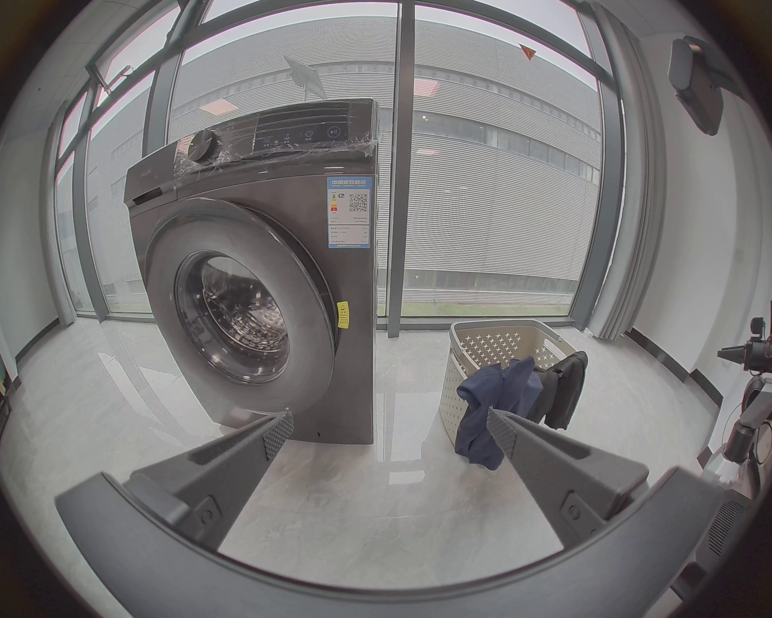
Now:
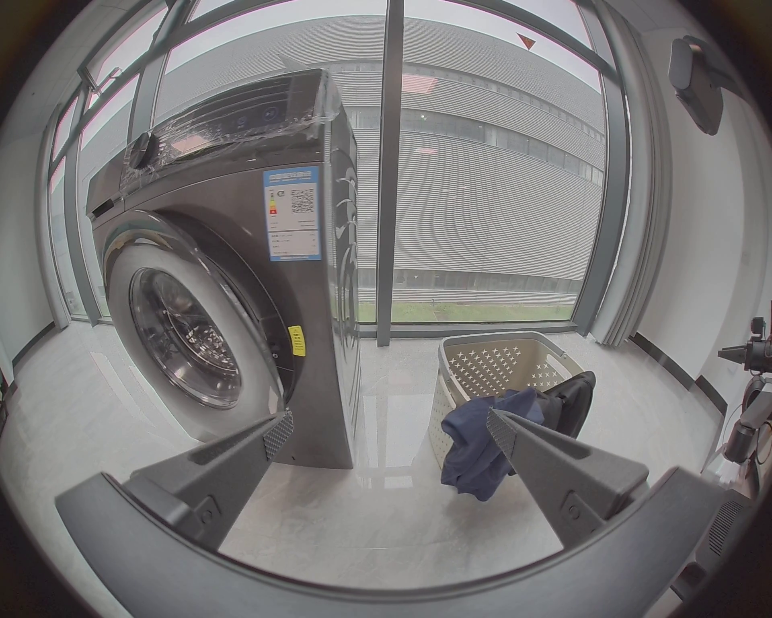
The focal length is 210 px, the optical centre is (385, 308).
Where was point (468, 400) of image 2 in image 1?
[479, 368]
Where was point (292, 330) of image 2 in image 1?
[340, 305]
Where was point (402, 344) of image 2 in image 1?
[411, 336]
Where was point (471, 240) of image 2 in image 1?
[474, 239]
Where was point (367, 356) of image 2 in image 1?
[379, 346]
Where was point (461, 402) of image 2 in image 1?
[472, 372]
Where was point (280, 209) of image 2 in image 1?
[340, 207]
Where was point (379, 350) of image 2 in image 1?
[389, 341]
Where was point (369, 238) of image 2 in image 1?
[381, 238]
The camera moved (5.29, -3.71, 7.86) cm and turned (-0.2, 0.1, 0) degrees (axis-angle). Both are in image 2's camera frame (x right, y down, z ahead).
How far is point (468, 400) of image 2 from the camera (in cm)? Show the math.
Match in image 1: (479, 368)
Lens distortion: too large to triangulate
Depth by eye ~ 35.6 cm
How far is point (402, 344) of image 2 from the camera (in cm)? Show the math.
Match in image 1: (411, 336)
Lens distortion: small
With the camera's turn undone = (411, 336) rotated by (0.2, -0.1, 0) degrees = (411, 335)
Shift in x = 411 - 402 = 9 px, too small to triangulate
Depth by eye ~ 110.2 cm
